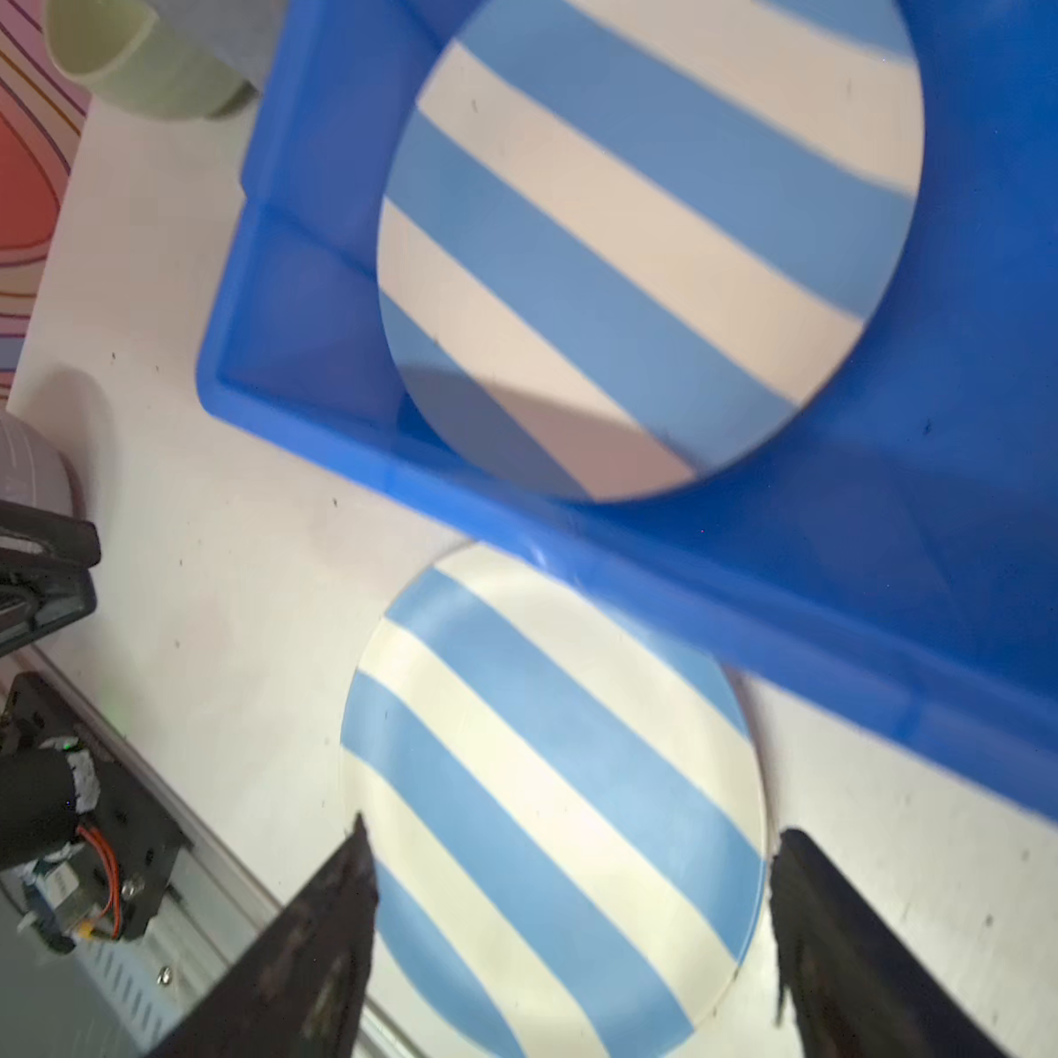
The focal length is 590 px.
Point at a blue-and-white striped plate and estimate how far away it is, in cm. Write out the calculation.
Pixel: (553, 780)
Edge pixels: (343, 724), (752, 931)
Span in the image = sqrt((752 - 343)^2 + (931 - 724)^2) = 458 px
Physical span: about 20.5 cm
Depth = focal length * physical span / span in the image = 590 * 20.5 / 458 = 26.4 cm
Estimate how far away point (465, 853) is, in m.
0.27
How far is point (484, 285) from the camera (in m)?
0.23
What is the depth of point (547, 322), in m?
0.22
